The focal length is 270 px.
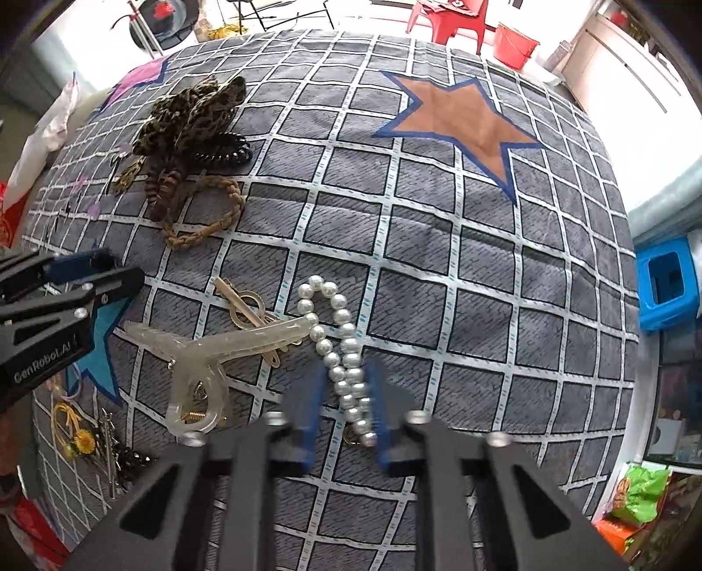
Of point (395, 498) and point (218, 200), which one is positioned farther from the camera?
point (218, 200)

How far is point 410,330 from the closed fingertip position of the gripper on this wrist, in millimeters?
38

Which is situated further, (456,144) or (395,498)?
(456,144)

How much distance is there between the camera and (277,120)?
165 millimetres

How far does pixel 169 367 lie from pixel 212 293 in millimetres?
51

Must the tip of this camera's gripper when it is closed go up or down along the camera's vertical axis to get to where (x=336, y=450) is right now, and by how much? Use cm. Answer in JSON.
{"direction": "down", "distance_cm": 3.9}

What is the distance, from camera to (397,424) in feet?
0.24

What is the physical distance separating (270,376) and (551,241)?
0.20 m

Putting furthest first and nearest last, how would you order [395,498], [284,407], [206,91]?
[206,91] > [395,498] > [284,407]

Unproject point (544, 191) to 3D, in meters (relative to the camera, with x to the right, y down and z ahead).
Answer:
(0.151, -0.082, 0.150)

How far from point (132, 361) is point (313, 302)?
0.413 feet

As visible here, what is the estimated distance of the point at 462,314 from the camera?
0.13 m

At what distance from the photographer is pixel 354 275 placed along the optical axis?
138mm

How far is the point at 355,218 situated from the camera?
145mm

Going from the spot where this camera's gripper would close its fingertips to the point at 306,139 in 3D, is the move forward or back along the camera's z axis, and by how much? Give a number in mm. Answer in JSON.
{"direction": "forward", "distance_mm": 31}

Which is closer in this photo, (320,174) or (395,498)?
(395,498)

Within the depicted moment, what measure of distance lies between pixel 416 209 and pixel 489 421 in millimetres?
126

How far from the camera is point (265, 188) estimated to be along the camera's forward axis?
5.90 inches

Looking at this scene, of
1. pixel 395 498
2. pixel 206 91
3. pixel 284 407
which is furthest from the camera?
pixel 206 91

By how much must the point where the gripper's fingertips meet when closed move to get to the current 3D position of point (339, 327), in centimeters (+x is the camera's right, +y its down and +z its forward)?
(-0.3, -2.3, 0.2)

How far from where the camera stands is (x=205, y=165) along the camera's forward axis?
144 mm

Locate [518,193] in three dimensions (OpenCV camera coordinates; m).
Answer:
(0.122, -0.074, 0.149)

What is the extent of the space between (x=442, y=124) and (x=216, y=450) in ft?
0.75

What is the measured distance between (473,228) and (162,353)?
198 millimetres

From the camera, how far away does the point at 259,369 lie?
0.424 ft

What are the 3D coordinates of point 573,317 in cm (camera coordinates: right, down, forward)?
(15.2, 1.1, 13.0)

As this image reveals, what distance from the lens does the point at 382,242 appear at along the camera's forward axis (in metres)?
0.14
